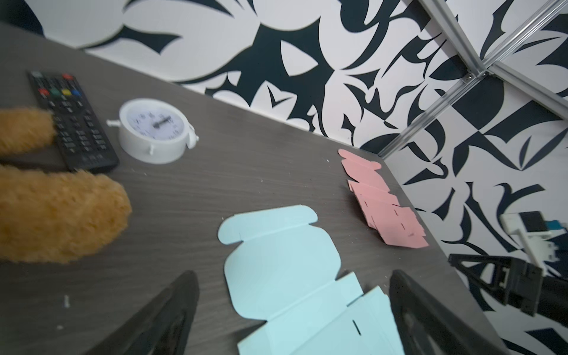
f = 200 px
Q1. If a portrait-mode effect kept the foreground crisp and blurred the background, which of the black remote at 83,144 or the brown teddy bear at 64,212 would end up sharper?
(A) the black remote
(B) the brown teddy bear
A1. B

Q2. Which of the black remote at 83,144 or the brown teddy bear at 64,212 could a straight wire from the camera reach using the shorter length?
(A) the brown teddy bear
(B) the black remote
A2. A

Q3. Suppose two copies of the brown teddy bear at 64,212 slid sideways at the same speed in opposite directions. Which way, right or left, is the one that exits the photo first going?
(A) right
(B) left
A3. B

